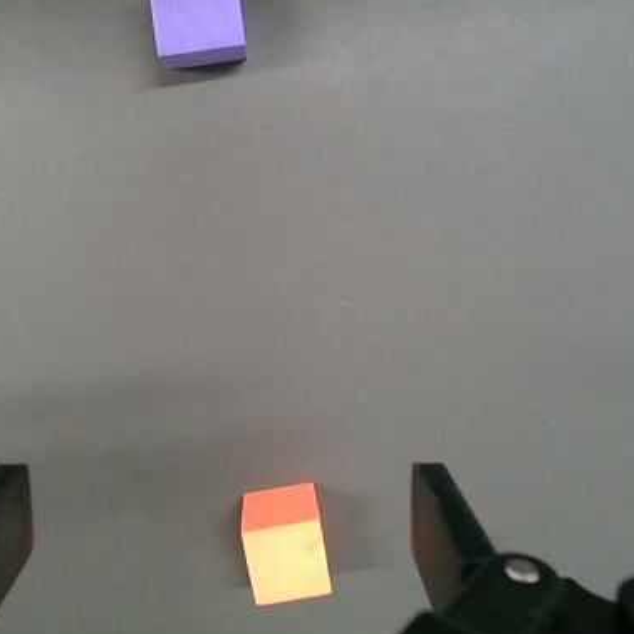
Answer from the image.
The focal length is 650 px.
**Question:** What gripper opening do I need for the orange block near [282, 519], in millimetres? Just the number.
**Answer:** 60

**Question:** What's the 3D distance the orange block near [282, 519] to the purple block near [197, 10], in millimetres? Just the number.
**Answer:** 385

**Question:** Let me know the depth of the purple block near [197, 10]. Give it in millimetres. Just the number.
**Answer:** 447

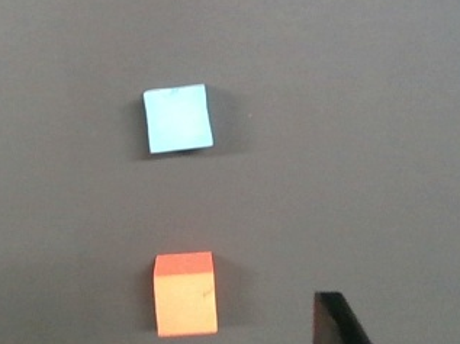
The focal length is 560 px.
**Question:** What gripper opening do I need for the blue block near [176, 111], in millimetres? Just the number.
**Answer:** 64

**Question:** What's the 3D distance the blue block near [176, 111] to the orange block near [186, 285], in millimetres? Just the number.
**Answer:** 177

**Question:** Let me know the depth of the blue block near [176, 111]. Give it in millimetres. Just the number.
**Answer:** 582

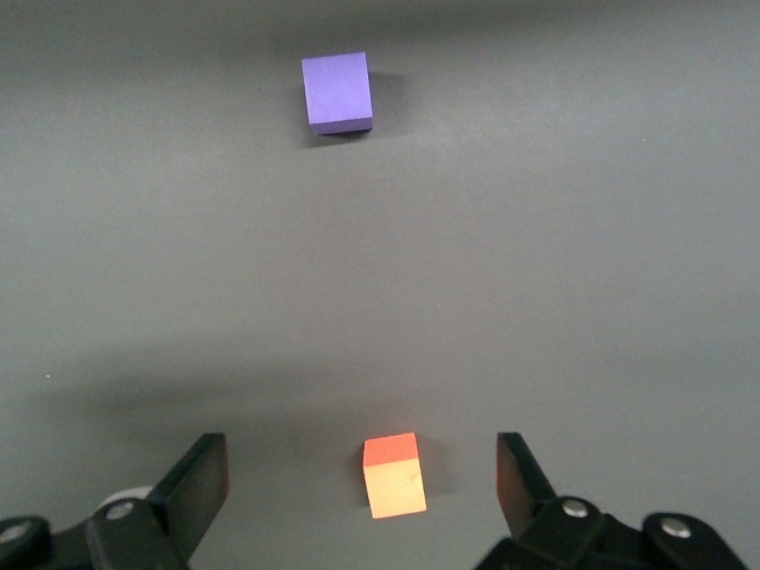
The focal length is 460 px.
**Question:** What's the 3D distance the purple block near [336, 80] to the orange block near [392, 457], in millimetres? Just the number.
**Answer:** 395

**Question:** Let me know the depth of the orange block near [392, 457]. Give it in millimetres. Just the number.
**Answer:** 506

